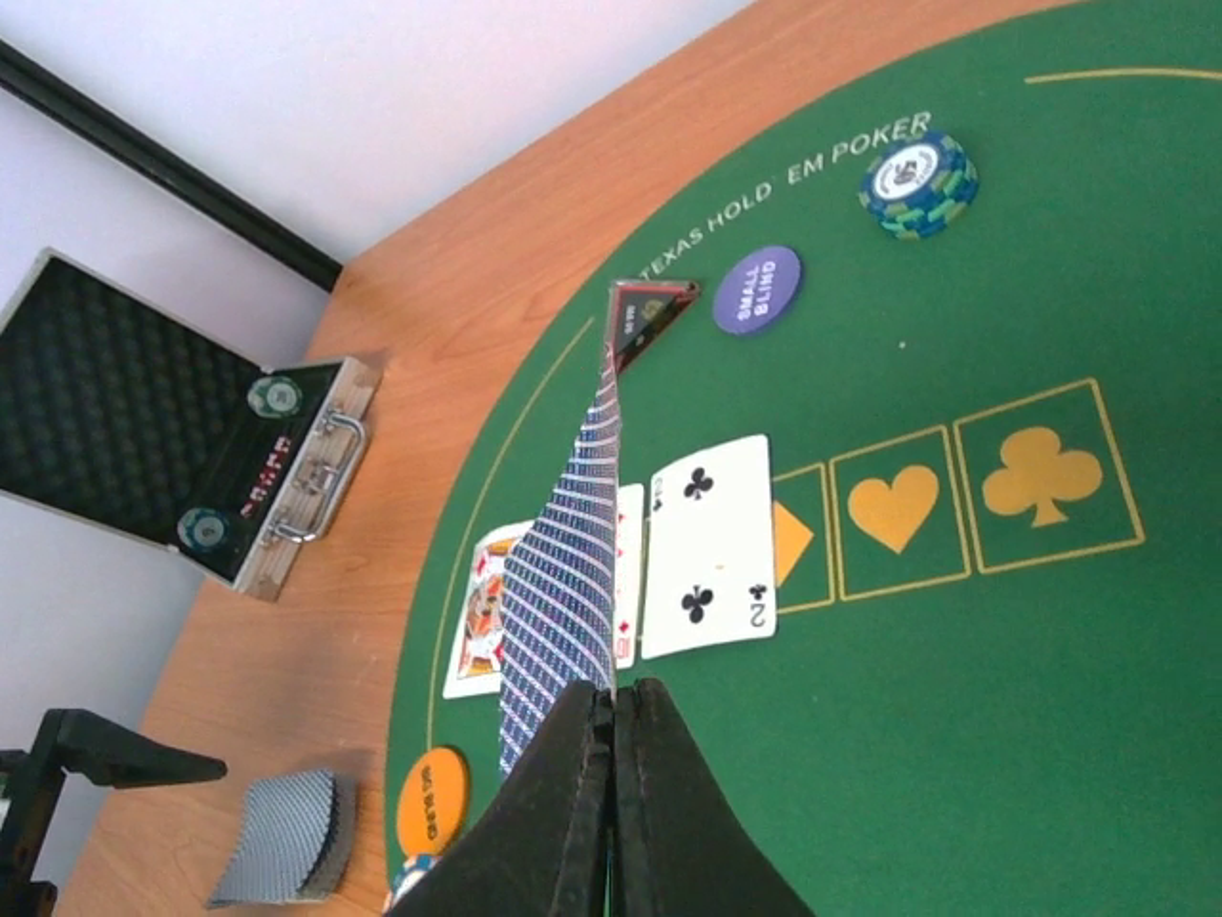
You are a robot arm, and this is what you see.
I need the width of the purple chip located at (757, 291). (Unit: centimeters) 4.7 centimetres
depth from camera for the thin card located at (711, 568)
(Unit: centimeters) 29.1 centimetres
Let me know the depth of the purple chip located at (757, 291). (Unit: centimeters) 34.4 centimetres
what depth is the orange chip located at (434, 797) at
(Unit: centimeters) 34.1 centimetres
